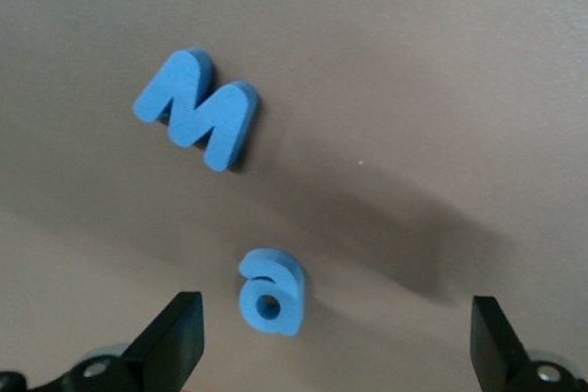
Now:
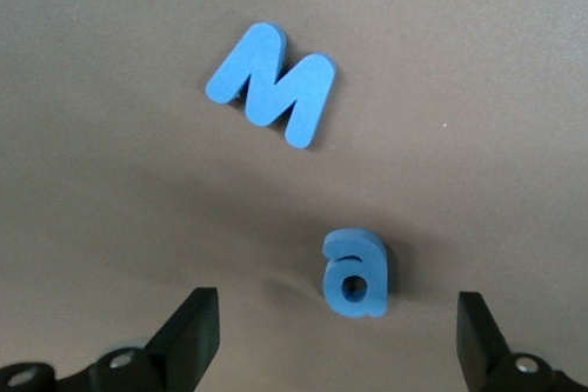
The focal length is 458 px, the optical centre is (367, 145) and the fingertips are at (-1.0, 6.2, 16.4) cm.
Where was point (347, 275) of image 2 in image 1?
[262, 295]
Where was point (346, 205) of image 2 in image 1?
[265, 226]
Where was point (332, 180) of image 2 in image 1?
[252, 202]
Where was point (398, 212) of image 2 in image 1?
[315, 236]
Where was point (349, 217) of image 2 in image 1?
[268, 237]
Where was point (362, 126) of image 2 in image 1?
[284, 152]
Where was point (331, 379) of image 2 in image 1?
[250, 384]
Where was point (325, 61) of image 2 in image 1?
[240, 92]
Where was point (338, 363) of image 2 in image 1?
[257, 371]
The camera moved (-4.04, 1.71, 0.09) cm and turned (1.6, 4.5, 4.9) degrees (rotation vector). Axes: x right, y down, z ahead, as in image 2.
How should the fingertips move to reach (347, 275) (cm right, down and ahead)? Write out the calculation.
Same point in image 1: (262, 295)
Lens distortion: small
Corrected for the turn = (262, 295) rotated by (-1.6, -4.5, -4.9) degrees = (236, 323)
Shift in x = 236 - 347 = -111 px
Pixels from centre = 236 - 367 = -131 px
Depth = (focal length · move right - pixels from centre · move ahead) / shift = (458 · (-4.04) - (-131) · 0.09) / (-111) = (-1850.32 - (-11.79)) / (-111) = -1838.53 / (-111) = 16.6 cm
Right of the camera = (x - centre x) · depth / focal length = (347 - 367) · 16.6 / 458 = -0.7 cm
Down from the camera = (y - centre y) · depth / focal length = (275 - 145) · 16.6 / 458 = 4.7 cm
Offset = (right, down, depth) - fingertips = (-0.7, 4.7, 16.6) - (-1.0, 6.2, 16.4) = (0.3, -1.5, 0.2) cm
Between the fingers? maybe
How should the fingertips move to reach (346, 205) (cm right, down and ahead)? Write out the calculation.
Same point in image 1: (265, 226)
Lens distortion: small
Corrected for the turn = (265, 226) rotated by (-1.6, -4.5, -4.9) degrees = (234, 251)
Shift in x = 234 - 346 = -112 px
Pixels from centre = 234 - 367 = -133 px
Depth = (focal length · move right - pixels from centre · move ahead) / shift = (458 · (-4.04) - (-133) · 0.09) / (-112) = (-1850.32 - (-11.97)) / (-112) = -1838.35 / (-112) = 16.4 cm
Right of the camera = (x - centre x) · depth / focal length = (346 - 367) · 16.4 / 458 = -0.8 cm
Down from the camera = (y - centre y) · depth / focal length = (205 - 145) · 16.4 / 458 = 2.1 cm
Offset = (right, down, depth) - fingertips = (-0.8, 2.1, 16.4) - (-1.0, 6.2, 16.4) = (0.2, -4.1, 0.0) cm
Between the fingers? no
